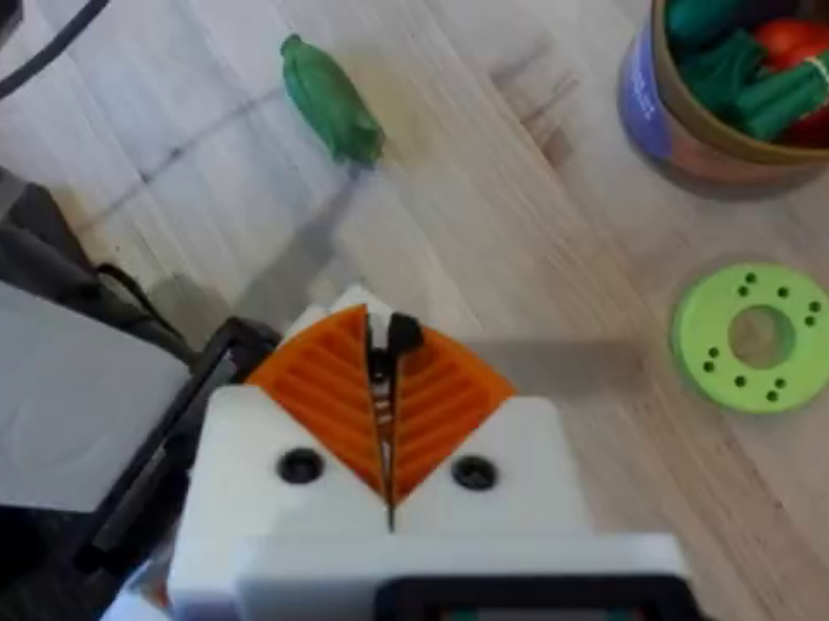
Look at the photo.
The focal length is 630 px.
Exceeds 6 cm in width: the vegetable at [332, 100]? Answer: No.
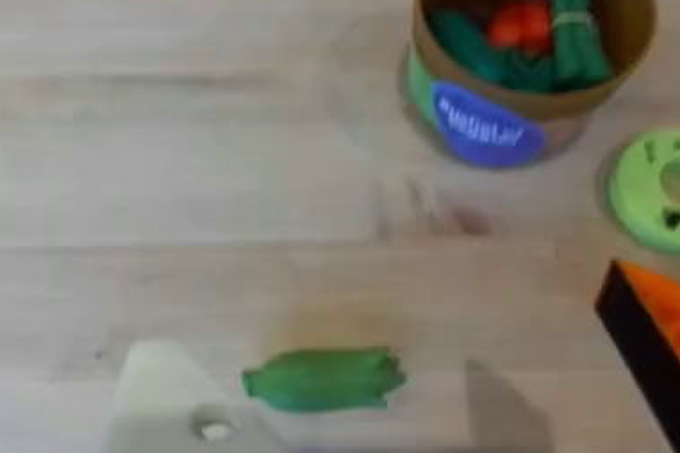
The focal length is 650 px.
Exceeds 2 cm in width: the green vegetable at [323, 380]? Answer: Yes.
